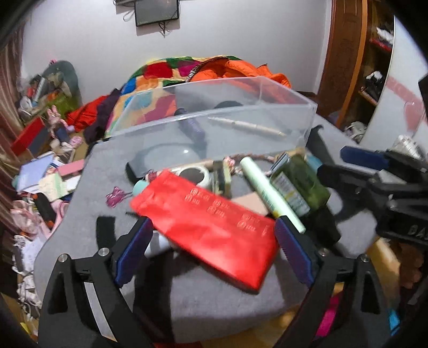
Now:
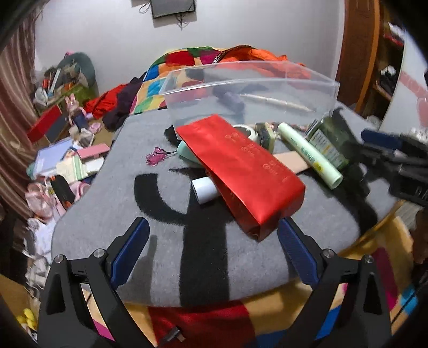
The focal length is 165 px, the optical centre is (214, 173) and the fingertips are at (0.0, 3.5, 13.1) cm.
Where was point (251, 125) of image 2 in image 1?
[208, 162]
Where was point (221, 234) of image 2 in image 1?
[166, 291]
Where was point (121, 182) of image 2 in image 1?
[85, 222]
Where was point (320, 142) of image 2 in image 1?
[284, 187]
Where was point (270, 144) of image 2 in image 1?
[226, 189]
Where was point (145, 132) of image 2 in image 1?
[109, 164]
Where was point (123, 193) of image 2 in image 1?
[87, 234]
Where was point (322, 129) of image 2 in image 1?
[287, 170]
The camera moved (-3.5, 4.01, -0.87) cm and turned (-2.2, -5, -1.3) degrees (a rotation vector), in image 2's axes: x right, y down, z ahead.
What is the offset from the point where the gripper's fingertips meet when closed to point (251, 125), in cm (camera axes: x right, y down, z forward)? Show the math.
In image 1: (208, 162)
Lens distortion: too large to triangulate
Depth by eye ≈ 20.6 cm
Right of the camera ≈ 4.9 cm
Down from the camera ≈ -6.3 cm
Offset = (right, down, depth) - fingertips = (4.9, -6.3, 20.6) - (0.0, 3.5, 13.1) = (4.9, -9.8, 7.5) cm
Between the fingers? no
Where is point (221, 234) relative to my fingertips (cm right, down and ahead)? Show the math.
In image 1: (166, 291)
Lens distortion: too large to triangulate
Depth by eye ≈ 11.7 cm
Right of the camera ≈ 0.6 cm
Down from the camera ≈ 4.6 cm
Offset = (right, down, depth) - fingertips = (0.6, 4.6, 11.7) - (0.0, 3.5, 13.1) = (0.6, 1.1, -1.4) cm
Between the fingers? yes
